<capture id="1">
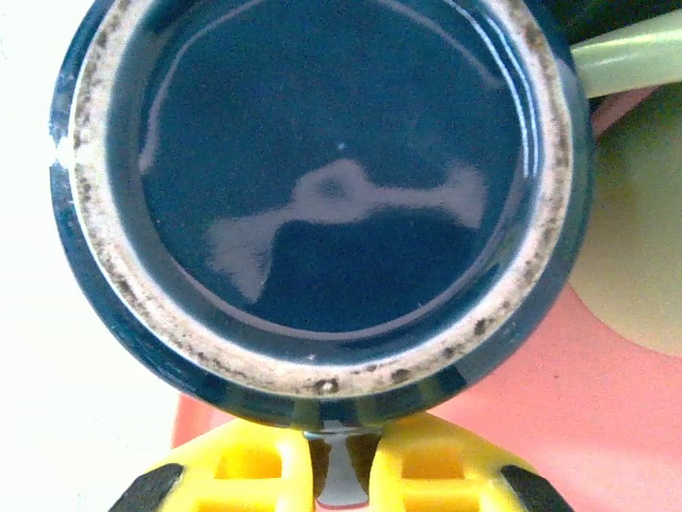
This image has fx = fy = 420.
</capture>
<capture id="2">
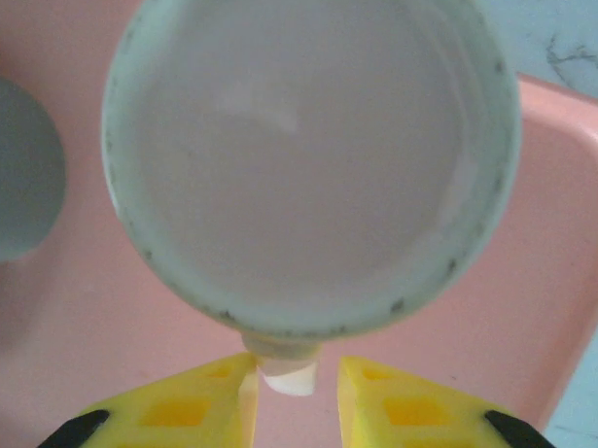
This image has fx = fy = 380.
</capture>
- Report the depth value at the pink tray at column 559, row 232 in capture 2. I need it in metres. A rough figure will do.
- 0.14 m.
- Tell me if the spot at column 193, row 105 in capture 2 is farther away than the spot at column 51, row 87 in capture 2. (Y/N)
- N.
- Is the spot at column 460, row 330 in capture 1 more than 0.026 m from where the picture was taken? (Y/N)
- Y.
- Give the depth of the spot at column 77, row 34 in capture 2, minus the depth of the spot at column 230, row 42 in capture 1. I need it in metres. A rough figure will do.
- 0.09 m.
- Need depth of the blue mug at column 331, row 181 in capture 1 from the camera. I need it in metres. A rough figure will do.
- 0.06 m.
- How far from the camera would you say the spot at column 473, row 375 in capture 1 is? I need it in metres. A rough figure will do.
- 0.06 m.
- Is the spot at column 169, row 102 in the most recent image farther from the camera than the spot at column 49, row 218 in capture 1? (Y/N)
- N.
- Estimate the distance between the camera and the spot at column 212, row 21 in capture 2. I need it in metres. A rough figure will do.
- 0.08 m.
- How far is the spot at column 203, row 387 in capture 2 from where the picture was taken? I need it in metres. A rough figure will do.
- 0.07 m.
